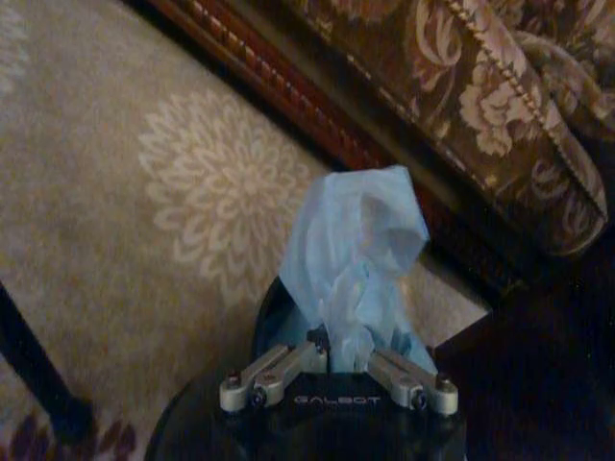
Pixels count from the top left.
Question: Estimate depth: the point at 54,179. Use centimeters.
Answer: 44.7

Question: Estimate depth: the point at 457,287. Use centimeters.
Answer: 114.5

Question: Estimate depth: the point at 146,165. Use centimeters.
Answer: 55.3

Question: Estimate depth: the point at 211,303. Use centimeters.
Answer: 51.6

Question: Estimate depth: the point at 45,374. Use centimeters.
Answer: 27.7

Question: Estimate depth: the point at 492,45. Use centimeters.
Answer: 62.8

